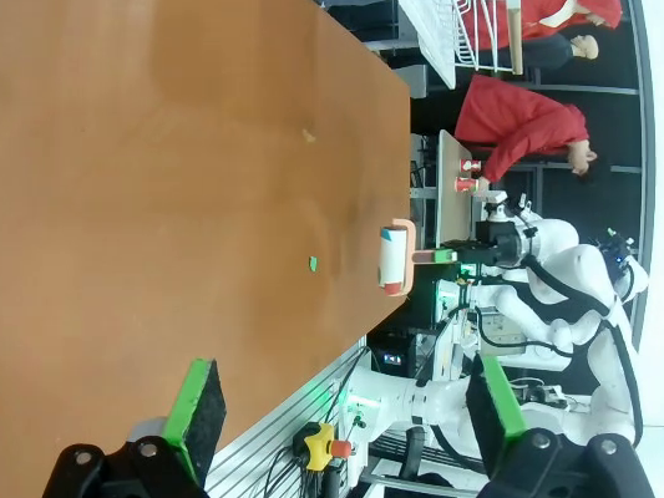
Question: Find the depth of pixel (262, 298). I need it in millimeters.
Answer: 561 millimeters

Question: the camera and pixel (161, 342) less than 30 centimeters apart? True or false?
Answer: false

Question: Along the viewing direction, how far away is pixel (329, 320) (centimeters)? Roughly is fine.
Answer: 76 centimeters

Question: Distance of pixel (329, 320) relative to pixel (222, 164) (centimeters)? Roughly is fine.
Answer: 38 centimeters

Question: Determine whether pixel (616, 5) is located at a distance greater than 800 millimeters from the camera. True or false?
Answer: true

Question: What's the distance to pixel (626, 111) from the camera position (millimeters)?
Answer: 3132 millimeters

